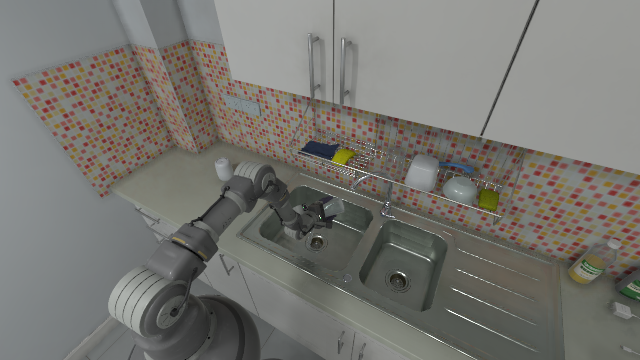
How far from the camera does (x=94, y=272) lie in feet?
5.144

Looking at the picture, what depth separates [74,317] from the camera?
1549mm

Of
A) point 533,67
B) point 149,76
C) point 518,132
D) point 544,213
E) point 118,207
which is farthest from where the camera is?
point 118,207

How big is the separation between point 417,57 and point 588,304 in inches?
41.24

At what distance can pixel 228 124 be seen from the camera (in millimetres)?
1652

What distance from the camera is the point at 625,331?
903 millimetres

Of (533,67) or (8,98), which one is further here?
(8,98)

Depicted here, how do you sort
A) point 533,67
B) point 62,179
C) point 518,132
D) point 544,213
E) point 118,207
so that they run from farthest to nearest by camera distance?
point 118,207, point 62,179, point 544,213, point 518,132, point 533,67

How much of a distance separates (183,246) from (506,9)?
785 millimetres

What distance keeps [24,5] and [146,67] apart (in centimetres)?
44.5

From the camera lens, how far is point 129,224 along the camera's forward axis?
1.661m

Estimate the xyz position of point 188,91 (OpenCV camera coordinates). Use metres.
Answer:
(-0.695, -0.468, 1.490)

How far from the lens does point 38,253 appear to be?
4.293 feet

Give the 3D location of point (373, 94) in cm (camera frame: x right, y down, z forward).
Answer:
(14.3, -22.8, 75.3)

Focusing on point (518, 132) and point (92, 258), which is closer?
point (518, 132)

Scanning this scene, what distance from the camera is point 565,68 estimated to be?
20.75 inches

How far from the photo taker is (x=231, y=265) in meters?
1.379

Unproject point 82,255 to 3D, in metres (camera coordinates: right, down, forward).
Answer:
(-1.250, 0.397, 1.483)

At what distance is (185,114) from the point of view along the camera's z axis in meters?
1.518

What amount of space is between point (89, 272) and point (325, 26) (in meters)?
1.767

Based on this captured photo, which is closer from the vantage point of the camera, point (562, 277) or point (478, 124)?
point (478, 124)

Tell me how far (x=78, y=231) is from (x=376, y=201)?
150.7 centimetres

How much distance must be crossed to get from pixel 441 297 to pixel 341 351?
595 mm
